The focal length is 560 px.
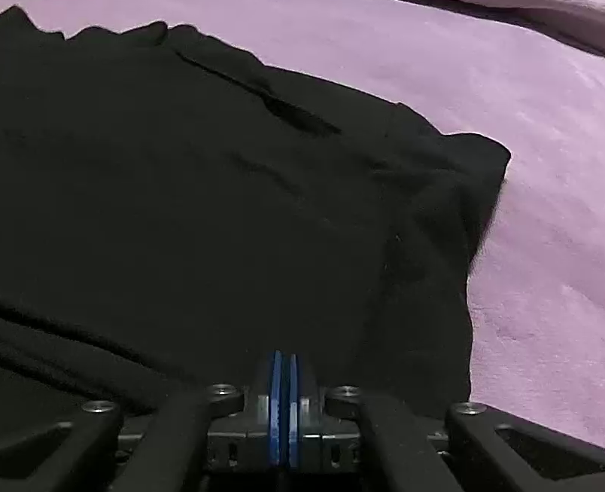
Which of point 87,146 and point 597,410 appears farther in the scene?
point 87,146

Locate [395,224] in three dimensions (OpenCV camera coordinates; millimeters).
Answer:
(33, -7, 198)

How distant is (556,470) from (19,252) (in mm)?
165

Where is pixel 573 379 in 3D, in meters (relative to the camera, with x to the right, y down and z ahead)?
(0.088, 0.044, 0.165)

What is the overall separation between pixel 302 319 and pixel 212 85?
0.149 meters

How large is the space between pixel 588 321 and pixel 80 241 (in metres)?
0.180

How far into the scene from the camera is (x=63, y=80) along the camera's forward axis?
256 mm

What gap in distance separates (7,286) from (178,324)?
57 millimetres

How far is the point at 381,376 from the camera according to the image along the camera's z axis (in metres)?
0.143

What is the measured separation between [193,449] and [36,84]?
0.784 feet

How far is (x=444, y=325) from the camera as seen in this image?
0.164 metres

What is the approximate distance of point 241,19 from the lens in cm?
36.6

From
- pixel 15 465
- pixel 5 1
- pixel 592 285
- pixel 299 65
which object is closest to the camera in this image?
pixel 15 465

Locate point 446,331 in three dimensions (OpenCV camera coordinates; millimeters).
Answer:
(43, 25, 163)

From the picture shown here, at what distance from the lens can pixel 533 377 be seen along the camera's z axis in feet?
0.541

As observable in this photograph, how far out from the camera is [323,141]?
239 millimetres

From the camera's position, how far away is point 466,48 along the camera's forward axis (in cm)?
35.8

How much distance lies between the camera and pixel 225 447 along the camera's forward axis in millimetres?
91

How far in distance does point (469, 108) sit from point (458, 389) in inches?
7.69

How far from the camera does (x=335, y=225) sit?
19.7 centimetres

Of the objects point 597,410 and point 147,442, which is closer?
point 147,442

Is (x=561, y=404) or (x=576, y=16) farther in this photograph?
(x=576, y=16)

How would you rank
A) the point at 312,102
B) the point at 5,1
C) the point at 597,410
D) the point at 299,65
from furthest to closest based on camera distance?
the point at 5,1 > the point at 299,65 > the point at 312,102 > the point at 597,410
